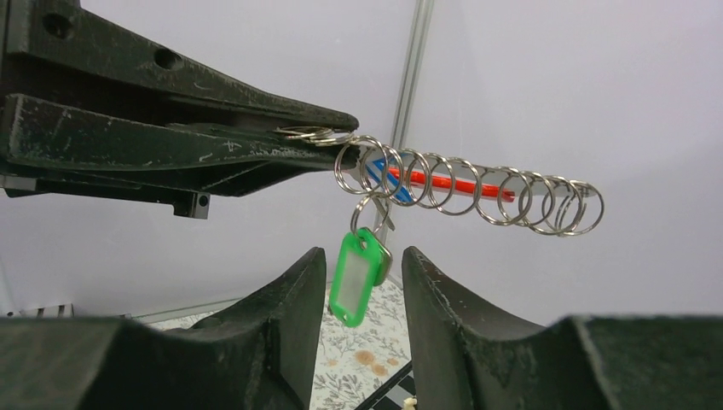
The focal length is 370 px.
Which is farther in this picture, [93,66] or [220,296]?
[220,296]

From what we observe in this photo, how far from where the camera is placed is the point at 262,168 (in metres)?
0.19

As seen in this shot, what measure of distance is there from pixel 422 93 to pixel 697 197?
602mm

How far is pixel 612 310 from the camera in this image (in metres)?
0.60

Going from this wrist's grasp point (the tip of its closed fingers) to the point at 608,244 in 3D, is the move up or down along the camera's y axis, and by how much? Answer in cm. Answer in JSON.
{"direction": "down", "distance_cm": 4.0}

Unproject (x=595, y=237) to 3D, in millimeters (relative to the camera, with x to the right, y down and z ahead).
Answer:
(391, 49, 621)

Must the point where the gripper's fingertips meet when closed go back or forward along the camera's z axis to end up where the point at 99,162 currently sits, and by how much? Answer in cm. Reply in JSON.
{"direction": "back", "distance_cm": 2.0}

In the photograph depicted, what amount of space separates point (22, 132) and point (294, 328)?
0.11 m

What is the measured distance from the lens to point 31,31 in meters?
0.12

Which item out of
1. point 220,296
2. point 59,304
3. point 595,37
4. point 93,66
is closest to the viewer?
point 93,66

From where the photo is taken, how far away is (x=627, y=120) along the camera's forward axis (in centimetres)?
57.6

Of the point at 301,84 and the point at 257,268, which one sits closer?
the point at 301,84

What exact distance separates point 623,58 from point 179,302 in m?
0.98

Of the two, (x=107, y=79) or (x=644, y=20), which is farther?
(x=644, y=20)

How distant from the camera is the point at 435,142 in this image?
910mm

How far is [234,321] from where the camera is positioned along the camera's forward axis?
0.247 ft

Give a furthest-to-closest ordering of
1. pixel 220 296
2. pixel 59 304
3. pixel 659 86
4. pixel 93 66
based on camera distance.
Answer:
pixel 220 296 > pixel 59 304 > pixel 659 86 > pixel 93 66

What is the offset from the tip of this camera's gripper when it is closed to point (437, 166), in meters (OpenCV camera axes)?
(0.033, -0.037, 0.015)

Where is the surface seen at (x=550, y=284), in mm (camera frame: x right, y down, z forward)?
(348, 140, 689)

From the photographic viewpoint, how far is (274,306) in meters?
0.09

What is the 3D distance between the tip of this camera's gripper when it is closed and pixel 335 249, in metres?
0.89

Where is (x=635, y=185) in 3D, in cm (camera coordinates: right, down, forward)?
(42.3, -3.7, 57.1)

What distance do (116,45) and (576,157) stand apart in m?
0.69

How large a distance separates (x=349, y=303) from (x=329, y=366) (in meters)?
0.56

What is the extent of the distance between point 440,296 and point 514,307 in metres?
0.74

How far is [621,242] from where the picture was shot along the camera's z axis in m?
0.59

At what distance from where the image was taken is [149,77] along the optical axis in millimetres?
136
